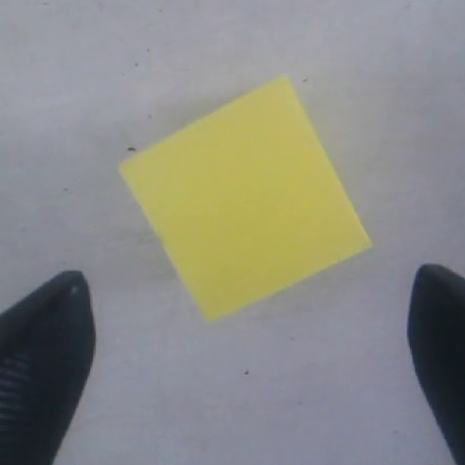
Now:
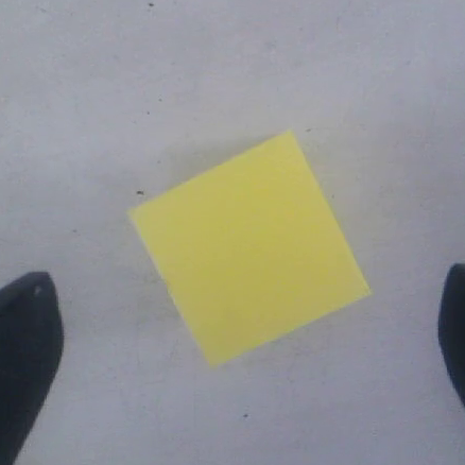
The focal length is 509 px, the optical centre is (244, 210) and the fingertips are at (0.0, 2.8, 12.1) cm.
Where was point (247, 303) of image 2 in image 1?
[243, 257]
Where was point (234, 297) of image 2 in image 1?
[229, 252]
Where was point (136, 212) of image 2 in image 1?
[127, 169]
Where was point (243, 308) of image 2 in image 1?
[239, 262]
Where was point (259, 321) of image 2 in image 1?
[256, 274]
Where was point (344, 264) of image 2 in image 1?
[343, 216]
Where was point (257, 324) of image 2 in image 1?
[254, 277]
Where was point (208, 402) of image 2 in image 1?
[209, 360]
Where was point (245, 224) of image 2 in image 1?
[239, 176]
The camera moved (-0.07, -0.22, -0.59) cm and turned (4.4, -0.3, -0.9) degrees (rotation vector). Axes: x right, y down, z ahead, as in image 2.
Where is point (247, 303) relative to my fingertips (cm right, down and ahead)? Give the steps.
Match in image 1: (243, 257)
Lens distortion: small
With the camera's turn undone = (243, 257) rotated by (-4.4, 0.3, 0.9) degrees = (245, 297)
Disparity in y = 297 - 303 = -6 px, too small to triangulate
Estimated depth ≈ 16.8 cm
Right of the camera = (x - centre x) * depth / focal length = (247 - 244) * 16.8 / 509 = 0.1 cm
Down from the camera = (y - centre y) * depth / focal length = (303 - 210) * 16.8 / 509 = 3.1 cm
Offset = (right, down, depth) - fingertips = (0.1, 3.1, 16.8) - (0.0, 2.8, 12.1) = (0.1, 0.3, 4.7) cm
Between the fingers? no
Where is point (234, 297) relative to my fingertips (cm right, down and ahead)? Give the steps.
Match in image 1: (229, 252)
Lens distortion: small
With the camera's turn undone = (229, 252) rotated by (-4.4, 0.3, 0.9) degrees = (231, 291)
Disparity in y = 291 - 297 = -6 px, too small to triangulate
Estimated depth ≈ 16.8 cm
Right of the camera = (x - centre x) * depth / focal length = (234 - 244) * 16.8 / 509 = -0.3 cm
Down from the camera = (y - centre y) * depth / focal length = (297 - 210) * 16.8 / 509 = 2.9 cm
Offset = (right, down, depth) - fingertips = (-0.3, 2.9, 16.8) - (0.0, 2.8, 12.1) = (-0.3, 0.1, 4.7) cm
Between the fingers? no
